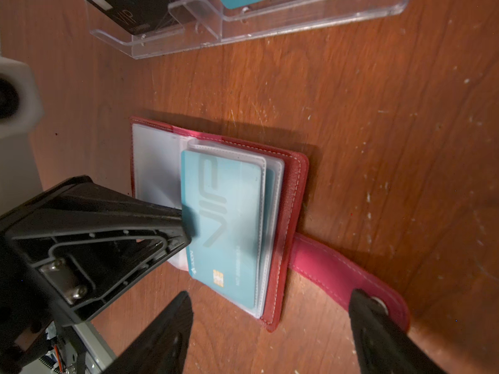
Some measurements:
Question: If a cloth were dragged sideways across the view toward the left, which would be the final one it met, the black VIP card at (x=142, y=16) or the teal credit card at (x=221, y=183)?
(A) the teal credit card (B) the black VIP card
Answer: (B)

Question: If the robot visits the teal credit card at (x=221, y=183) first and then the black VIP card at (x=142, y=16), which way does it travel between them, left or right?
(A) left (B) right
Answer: (A)

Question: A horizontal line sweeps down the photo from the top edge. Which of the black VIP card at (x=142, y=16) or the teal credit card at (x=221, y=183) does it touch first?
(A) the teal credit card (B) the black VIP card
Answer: (B)

